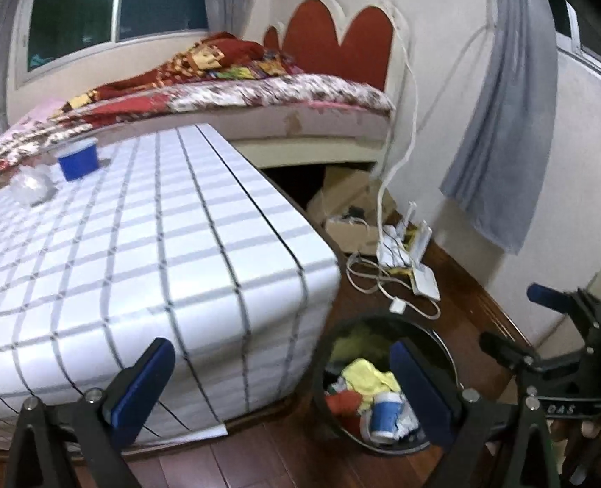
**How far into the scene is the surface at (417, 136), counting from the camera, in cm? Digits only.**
88

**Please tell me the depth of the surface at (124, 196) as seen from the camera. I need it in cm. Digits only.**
25

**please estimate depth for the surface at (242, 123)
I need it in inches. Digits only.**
26

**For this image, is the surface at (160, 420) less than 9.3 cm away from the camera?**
Nope

